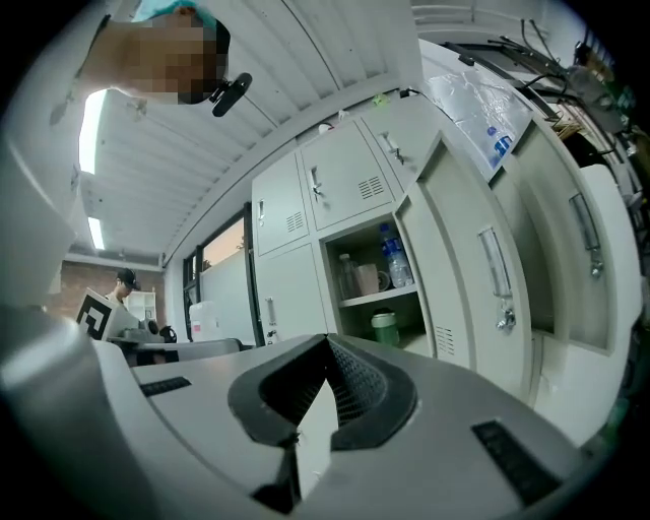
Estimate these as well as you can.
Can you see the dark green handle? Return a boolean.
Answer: False
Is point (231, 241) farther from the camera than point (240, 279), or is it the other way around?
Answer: Point (231, 241)
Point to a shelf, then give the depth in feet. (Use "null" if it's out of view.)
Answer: (378, 298), 1.4 ft
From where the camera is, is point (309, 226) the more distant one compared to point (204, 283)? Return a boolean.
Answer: False
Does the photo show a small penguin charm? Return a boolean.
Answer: False
